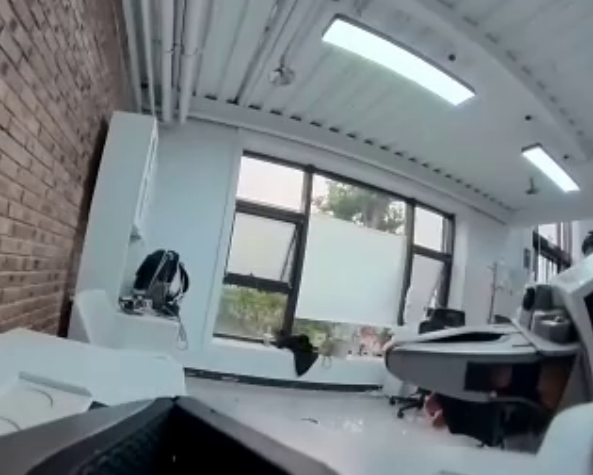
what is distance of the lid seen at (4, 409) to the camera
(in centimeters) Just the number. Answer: 19.0
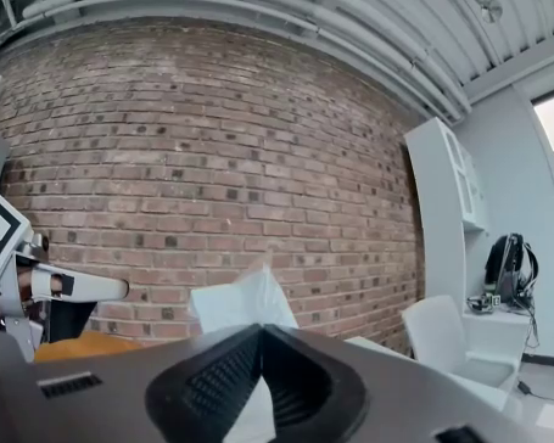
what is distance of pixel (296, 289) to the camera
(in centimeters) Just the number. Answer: 66.9
